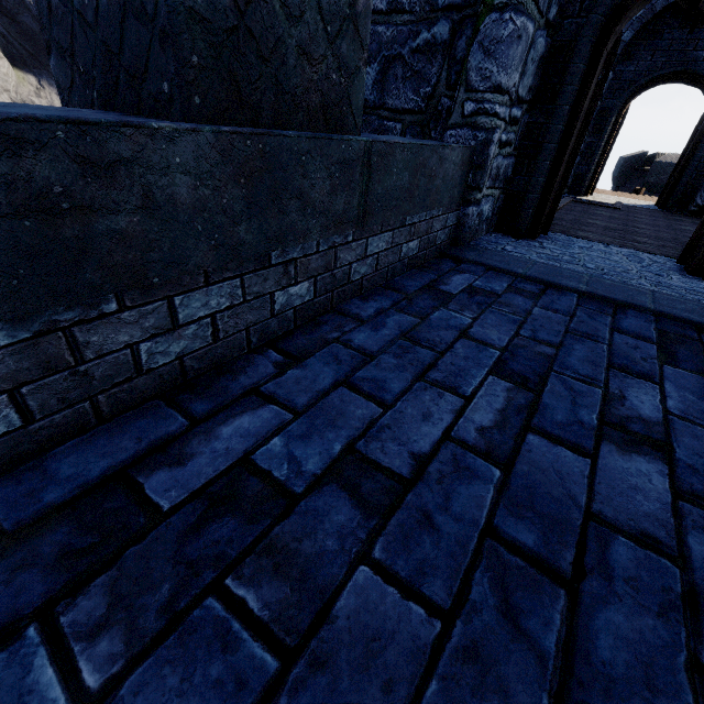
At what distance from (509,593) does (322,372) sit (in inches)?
46.6

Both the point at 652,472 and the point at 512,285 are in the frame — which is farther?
the point at 512,285

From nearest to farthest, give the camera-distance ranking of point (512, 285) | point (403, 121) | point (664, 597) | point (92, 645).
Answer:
point (92, 645) < point (664, 597) < point (512, 285) < point (403, 121)

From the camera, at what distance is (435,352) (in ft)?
6.92

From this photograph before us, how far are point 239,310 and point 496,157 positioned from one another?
3.55 metres

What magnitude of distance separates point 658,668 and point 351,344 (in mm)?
1708

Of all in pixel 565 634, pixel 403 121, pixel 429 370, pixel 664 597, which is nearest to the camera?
pixel 565 634

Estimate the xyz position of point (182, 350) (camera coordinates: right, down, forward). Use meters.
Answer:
(-0.78, -0.01, 1.61)

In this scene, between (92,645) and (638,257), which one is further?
(638,257)

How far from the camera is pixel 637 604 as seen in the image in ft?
3.39

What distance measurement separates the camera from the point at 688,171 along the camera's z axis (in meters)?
8.56

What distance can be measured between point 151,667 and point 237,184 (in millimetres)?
1606

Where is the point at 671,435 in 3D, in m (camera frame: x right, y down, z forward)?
(1.56, 0.41, 1.72)

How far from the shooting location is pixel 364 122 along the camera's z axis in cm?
430

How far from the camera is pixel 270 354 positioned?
1967mm

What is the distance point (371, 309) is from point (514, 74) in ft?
9.32

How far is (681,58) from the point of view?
8008 millimetres

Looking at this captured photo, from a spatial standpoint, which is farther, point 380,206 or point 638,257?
point 638,257

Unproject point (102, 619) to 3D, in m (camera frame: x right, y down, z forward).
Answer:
(-0.64, 0.68, 0.90)

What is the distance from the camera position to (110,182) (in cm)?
113

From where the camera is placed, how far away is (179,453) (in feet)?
4.44

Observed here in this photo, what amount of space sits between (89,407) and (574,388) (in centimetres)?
231

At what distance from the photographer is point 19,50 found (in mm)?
57656
